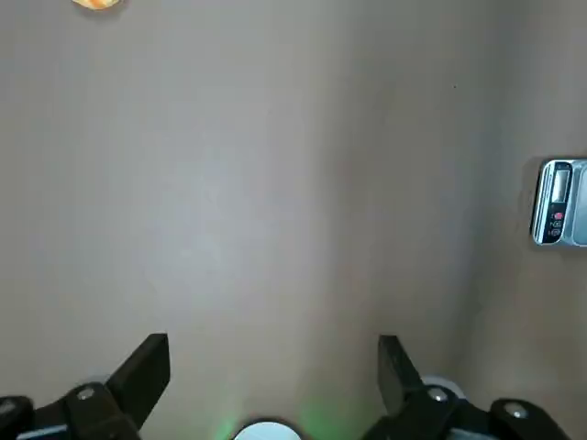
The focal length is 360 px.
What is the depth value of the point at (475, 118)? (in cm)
approx. 58.5 cm

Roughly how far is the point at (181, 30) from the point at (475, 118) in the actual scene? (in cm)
approx. 49.1 cm

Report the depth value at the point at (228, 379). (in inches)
approx. 26.7 in

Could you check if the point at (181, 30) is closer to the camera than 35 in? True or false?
true

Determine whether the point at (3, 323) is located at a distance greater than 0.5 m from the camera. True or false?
true

